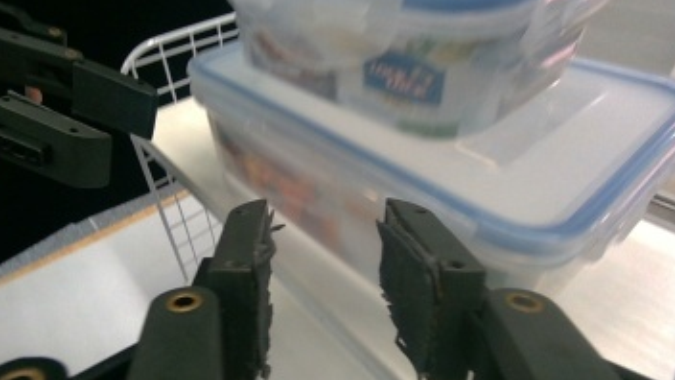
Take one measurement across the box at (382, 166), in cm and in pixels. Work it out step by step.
Real span ≈ 18.7 cm
Edges: (223, 159), (663, 179)
Span in pixels = √((663 - 223)² + (179 - 159)²) = 440 px
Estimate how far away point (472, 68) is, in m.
0.11
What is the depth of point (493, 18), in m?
0.10
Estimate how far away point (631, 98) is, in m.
0.15
